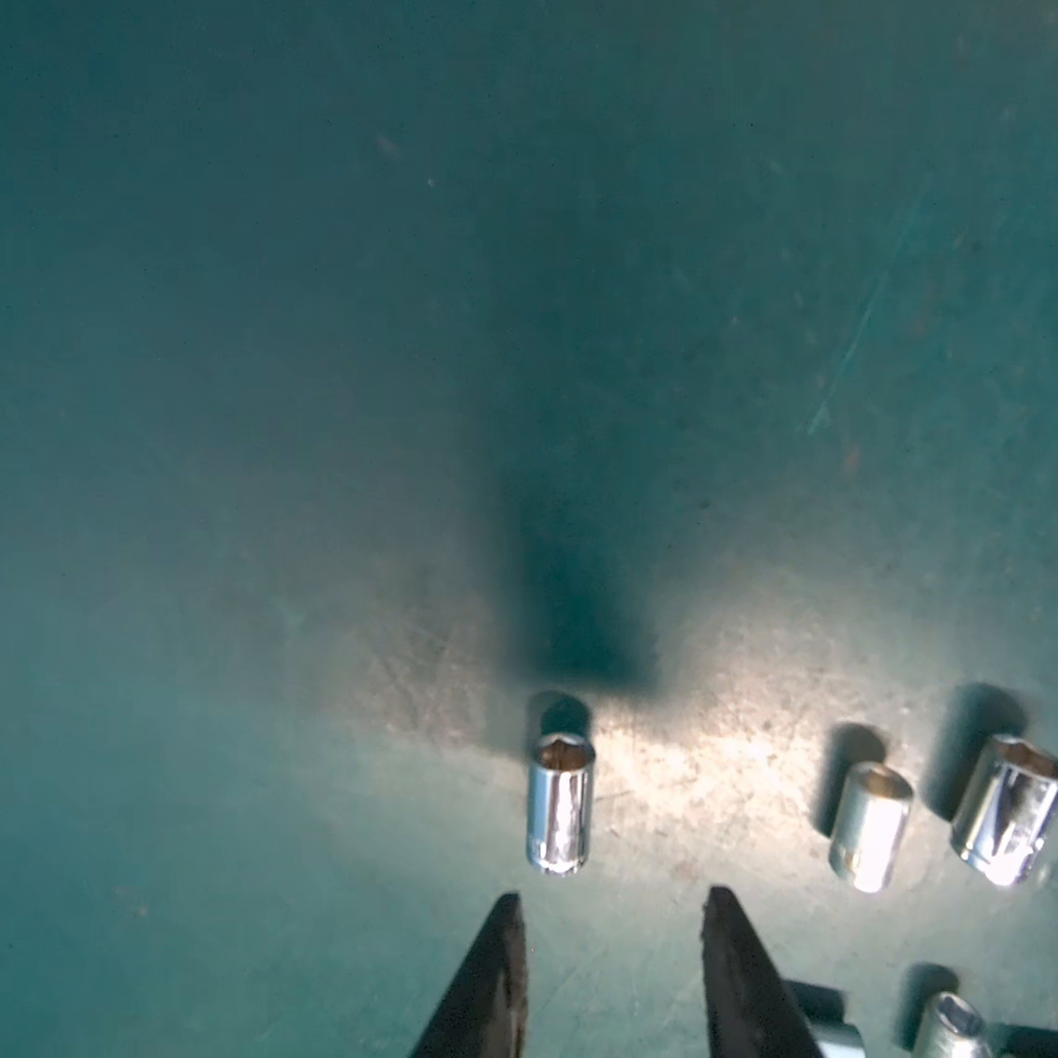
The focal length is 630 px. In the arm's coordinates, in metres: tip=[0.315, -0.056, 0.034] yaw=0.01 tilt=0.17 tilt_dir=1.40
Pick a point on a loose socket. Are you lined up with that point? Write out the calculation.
Loose socket: at (559, 806)
Where the gripper would land: (614, 775)
Error right in the image ≈ -0.010 m
Error up in the image ≈ 0.002 m
Image right, in the arm's axes = (cos(yaw), sin(yaw)) = (cos(0.01), sin(0.01)) = (1.000, 0.010)
Image up, in the arm's axes = (-sin(yaw), cos(yaw)) = (-0.010, 1.000)
Move = error right × image right + error up × image up = -0.010 × (1.000, 0.010) + 0.002 × (-0.010, 1.000) = (-0.010, 0.002) m
Target = tip + move = (0.315, -0.056) + (-0.010, 0.002) = (0.305, -0.054) m
Length of the move = √((-0.010)² + 0.002²) = 0.010 m
Lined up (within 0.02 m)? 0.010 < 0.02, so yes
